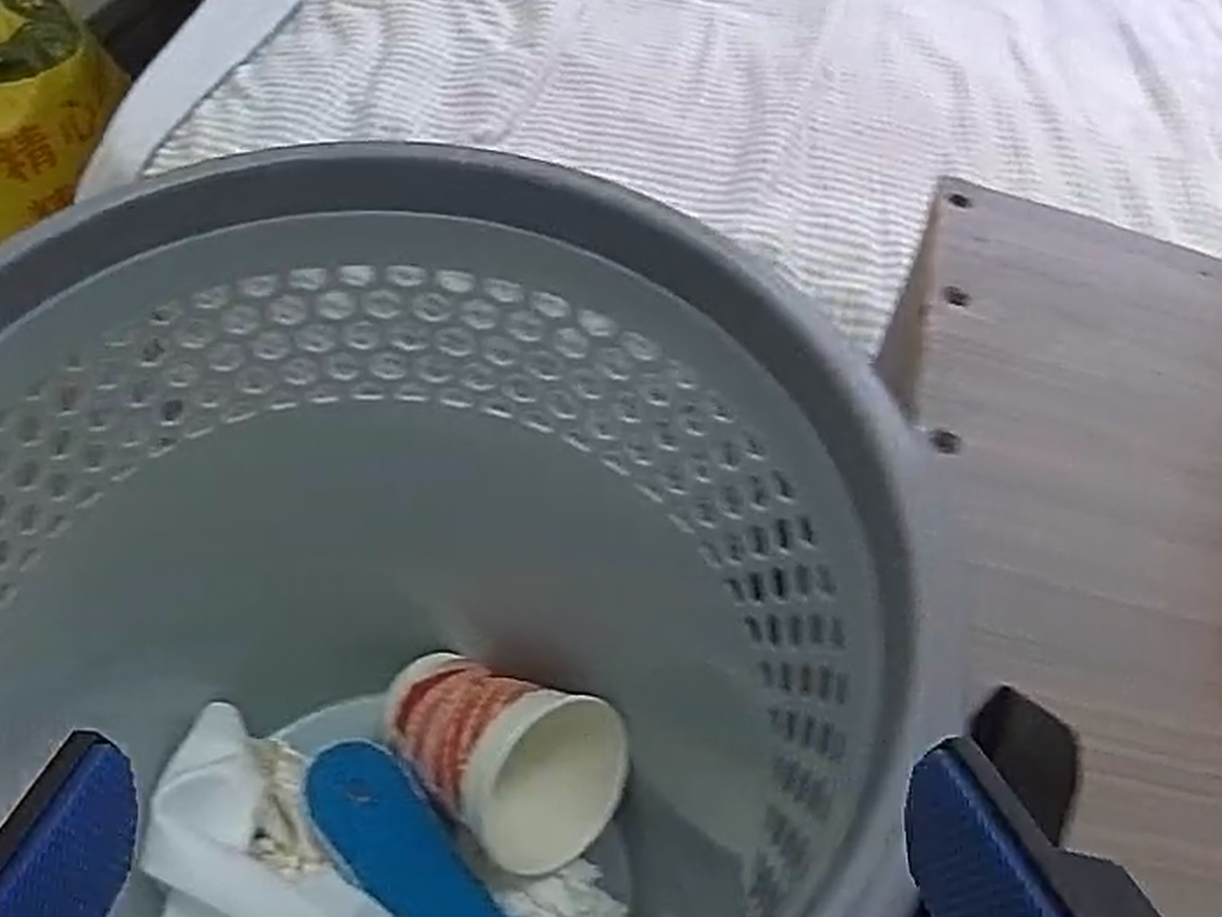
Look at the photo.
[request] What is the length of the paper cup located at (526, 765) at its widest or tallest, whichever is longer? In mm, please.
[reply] 92 mm
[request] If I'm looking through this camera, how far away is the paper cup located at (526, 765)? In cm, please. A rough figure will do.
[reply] 37 cm
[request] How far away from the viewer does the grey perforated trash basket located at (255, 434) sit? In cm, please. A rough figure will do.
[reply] 34 cm
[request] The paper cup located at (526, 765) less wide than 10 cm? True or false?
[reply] True
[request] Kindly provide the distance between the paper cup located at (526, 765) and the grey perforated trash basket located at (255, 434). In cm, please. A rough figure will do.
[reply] 15 cm
